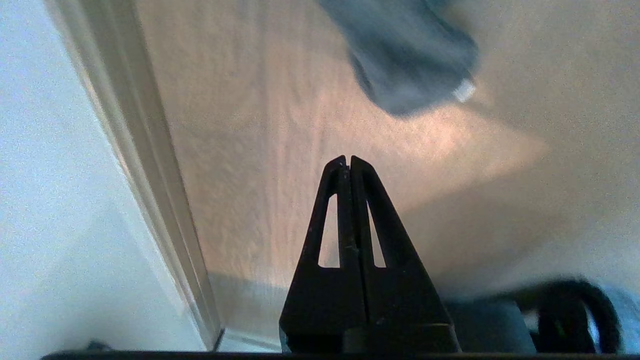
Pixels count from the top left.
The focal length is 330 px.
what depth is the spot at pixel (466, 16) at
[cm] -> That's 24.7 centimeters.
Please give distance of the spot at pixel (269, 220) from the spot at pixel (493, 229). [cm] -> Estimated: 31.2 centimeters.
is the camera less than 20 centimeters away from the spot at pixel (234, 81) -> No.
